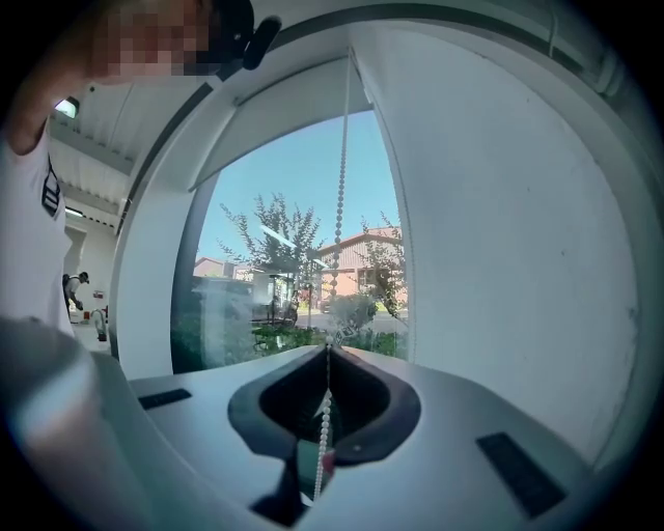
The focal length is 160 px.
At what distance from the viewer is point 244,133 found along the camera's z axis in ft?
1.39

